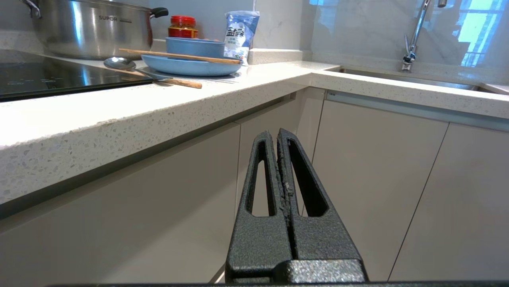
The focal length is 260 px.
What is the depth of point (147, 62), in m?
0.496
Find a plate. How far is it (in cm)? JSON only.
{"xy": [167, 65], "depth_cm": 47.9}
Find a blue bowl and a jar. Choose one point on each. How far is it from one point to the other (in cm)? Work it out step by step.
Blue bowl: pixel (195, 47), depth: about 49.2 cm
Jar: pixel (181, 30), depth: about 82.2 cm
Gap in the image plane: about 21.7 cm
Depth gap = 82.2 - 49.2 = 33.0 cm
Distance = sqrt(gap in the image plane^2 + depth gap^2) = sqrt(21.7^2 + 33.0^2) = 39.5 cm
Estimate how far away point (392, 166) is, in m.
0.750
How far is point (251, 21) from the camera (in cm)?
76.3
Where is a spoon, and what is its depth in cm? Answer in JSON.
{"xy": [117, 63], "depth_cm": 49.1}
